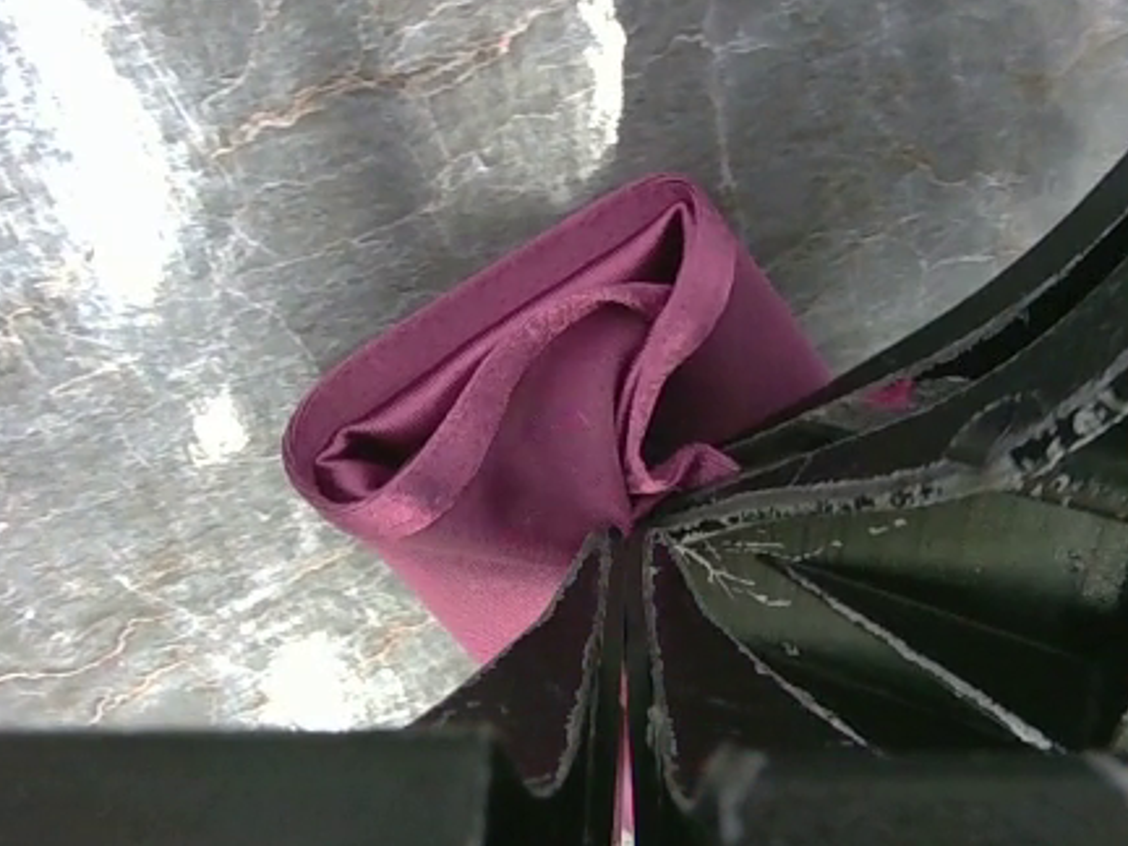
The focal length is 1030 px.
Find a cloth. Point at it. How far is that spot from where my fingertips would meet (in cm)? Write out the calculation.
Where the fingertips would meet: pixel (627, 555), depth ≈ 14.9 cm
Cloth: pixel (567, 390), depth ≈ 14.5 cm
Ahead = object depth - fingertip depth = 14.5 - 14.9 = -0.4 cm
Right of the fingertips ≈ -0.8 cm
Down from the fingertips ≈ -2.4 cm
Straight-line distance = √(ahead² + right² + down²) = √((-0.4)² + (-0.8)² + (-2.4)²) = 2.6 cm
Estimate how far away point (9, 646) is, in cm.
16.9
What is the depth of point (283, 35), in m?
0.14
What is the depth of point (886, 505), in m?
0.12
